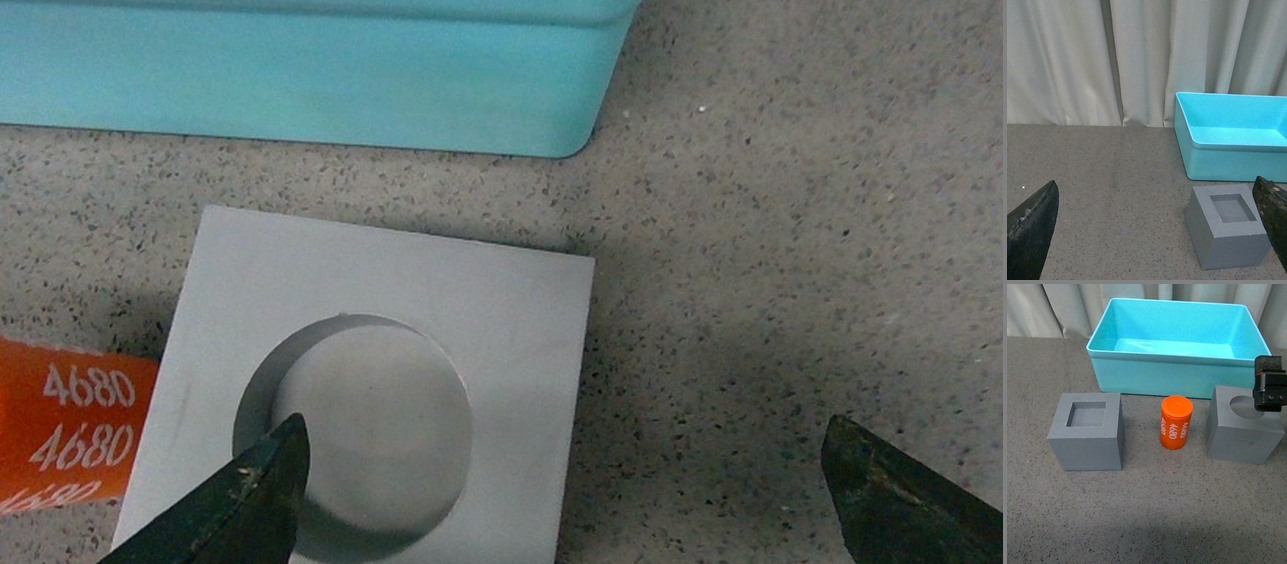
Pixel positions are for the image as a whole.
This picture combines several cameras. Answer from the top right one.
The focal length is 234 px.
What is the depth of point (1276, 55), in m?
0.593
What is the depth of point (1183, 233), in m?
0.383
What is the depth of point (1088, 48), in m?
0.552
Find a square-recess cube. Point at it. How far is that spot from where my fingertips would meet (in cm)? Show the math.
Where the fingertips would meet: at (1154, 185), depth ~ 10.2 cm
Square-recess cube: at (1227, 234), depth ~ 29.3 cm
Ahead = object depth - fingertip depth = 29.3 - 10.2 = 19.1 cm
Right of the fingertips ~ 11.2 cm
Down from the fingertips ~ 9.6 cm
Straight-line distance = sqrt(ahead**2 + right**2 + down**2) = sqrt(19.1**2 + 11.2**2 + 9.6**2) = 24.1 cm
